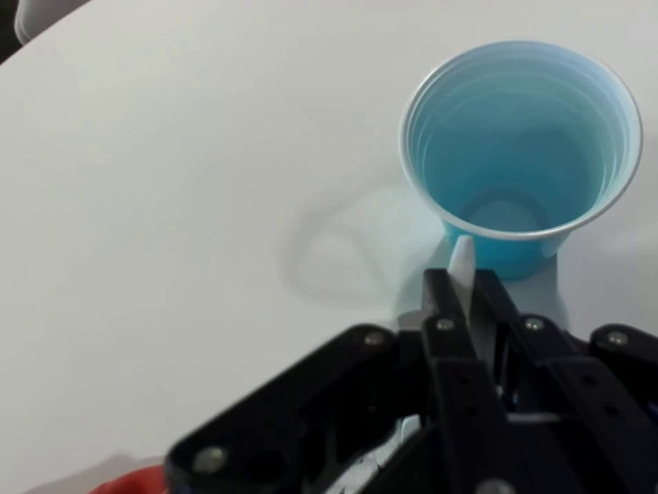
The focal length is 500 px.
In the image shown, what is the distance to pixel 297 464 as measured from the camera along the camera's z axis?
0.087m

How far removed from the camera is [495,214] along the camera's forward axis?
0.309 m

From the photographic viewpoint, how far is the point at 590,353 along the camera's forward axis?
116 millimetres

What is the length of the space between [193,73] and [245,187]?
0.421 feet

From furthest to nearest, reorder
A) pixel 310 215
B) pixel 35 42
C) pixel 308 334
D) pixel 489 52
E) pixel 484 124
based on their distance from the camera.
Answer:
pixel 35 42 > pixel 310 215 > pixel 308 334 > pixel 484 124 > pixel 489 52

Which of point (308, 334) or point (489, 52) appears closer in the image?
point (489, 52)

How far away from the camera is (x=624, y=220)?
295 mm

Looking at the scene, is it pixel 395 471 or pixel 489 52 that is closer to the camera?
pixel 395 471

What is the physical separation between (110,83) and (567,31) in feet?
1.242

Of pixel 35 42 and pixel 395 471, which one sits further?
pixel 35 42

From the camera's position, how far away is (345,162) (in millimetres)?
364

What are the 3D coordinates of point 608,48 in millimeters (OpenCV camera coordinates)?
(195, -139, 338)

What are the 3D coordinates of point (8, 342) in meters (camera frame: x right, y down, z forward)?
(-0.233, 0.069, 0.386)

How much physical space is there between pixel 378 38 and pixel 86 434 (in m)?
0.354

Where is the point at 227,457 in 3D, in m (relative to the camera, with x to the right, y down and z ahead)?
(-0.017, 0.035, 0.086)

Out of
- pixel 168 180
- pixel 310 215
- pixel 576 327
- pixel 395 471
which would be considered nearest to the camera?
pixel 395 471

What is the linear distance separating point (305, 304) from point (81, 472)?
177mm

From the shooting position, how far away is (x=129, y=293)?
0.372 metres

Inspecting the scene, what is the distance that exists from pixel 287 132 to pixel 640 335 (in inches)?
12.25

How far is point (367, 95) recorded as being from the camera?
38.0 cm

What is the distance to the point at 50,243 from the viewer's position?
1.341ft

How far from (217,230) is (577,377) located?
1.010 feet

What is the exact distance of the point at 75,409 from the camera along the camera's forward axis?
1.150ft
